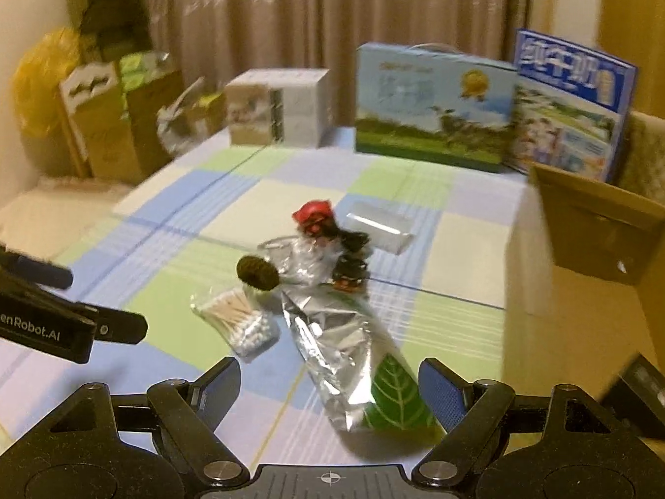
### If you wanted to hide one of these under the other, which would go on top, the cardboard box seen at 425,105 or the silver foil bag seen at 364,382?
The cardboard box.

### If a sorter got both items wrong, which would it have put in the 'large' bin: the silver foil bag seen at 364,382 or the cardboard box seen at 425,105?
The silver foil bag.

